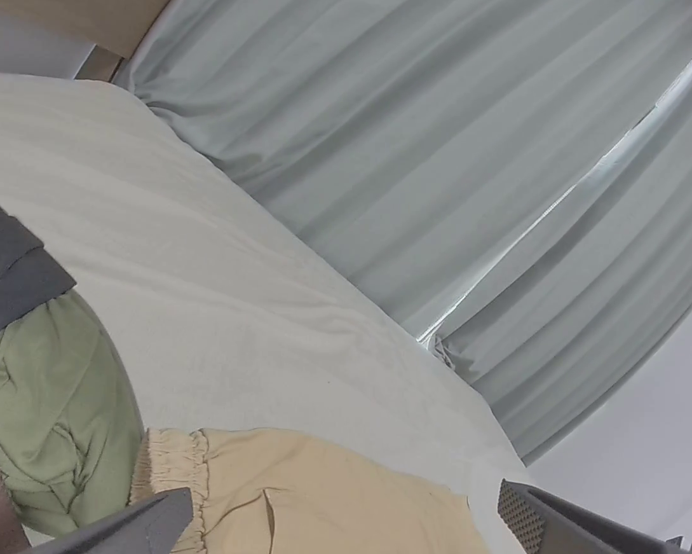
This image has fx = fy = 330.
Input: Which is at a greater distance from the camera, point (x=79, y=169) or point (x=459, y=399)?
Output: point (x=459, y=399)
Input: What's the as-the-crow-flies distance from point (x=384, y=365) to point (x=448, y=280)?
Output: 65.8 cm
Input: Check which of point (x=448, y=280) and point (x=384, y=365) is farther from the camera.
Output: point (x=448, y=280)
